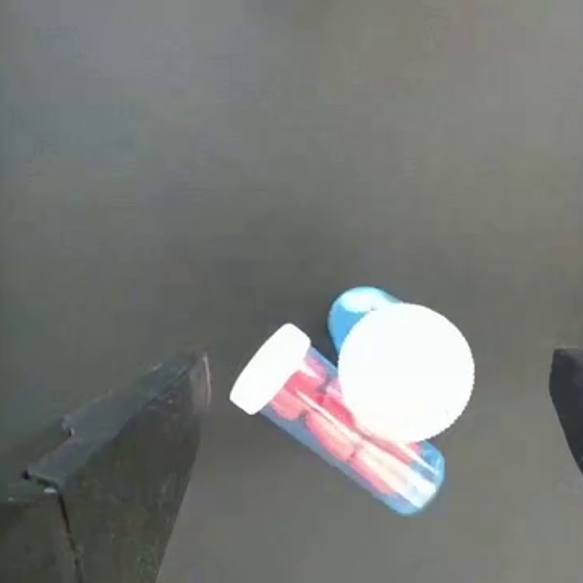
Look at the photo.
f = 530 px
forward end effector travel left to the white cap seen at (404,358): 0.9 cm.
